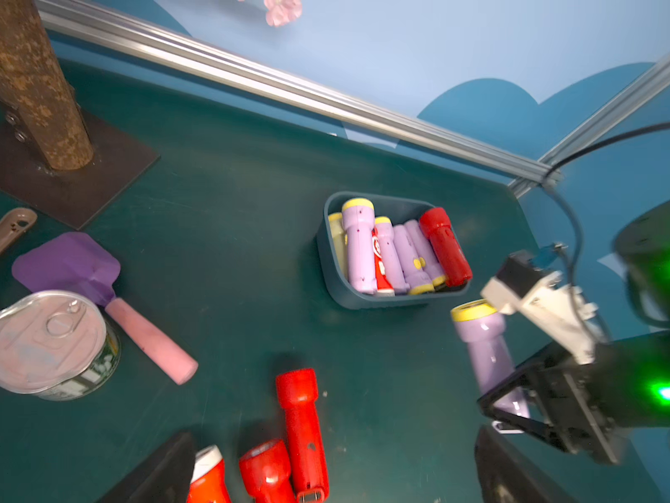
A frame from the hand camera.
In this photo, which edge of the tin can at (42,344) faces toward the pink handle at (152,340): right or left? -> right
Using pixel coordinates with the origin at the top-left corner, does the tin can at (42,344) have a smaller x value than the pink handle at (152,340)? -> yes
